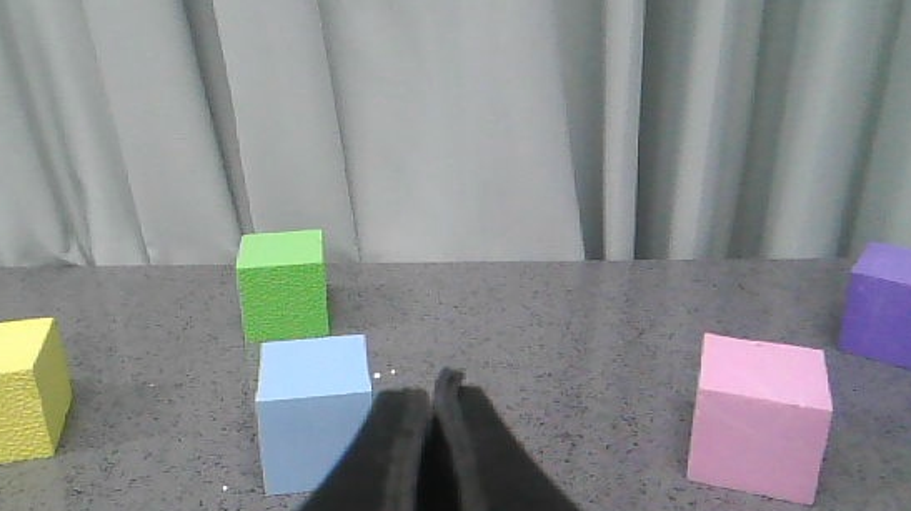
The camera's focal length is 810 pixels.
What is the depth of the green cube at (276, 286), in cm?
56.5
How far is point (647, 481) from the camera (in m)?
0.445
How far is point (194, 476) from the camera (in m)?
0.458
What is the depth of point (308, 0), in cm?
62.3
